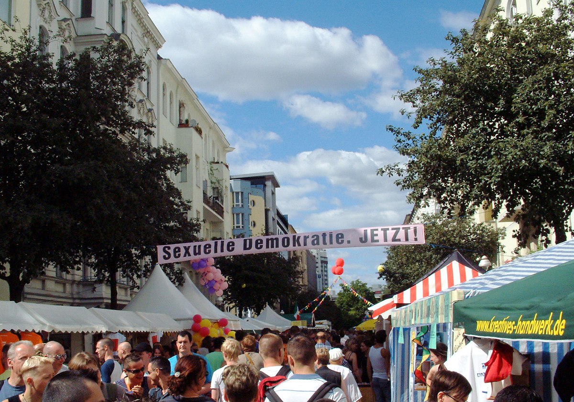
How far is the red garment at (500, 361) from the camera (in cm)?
607.0
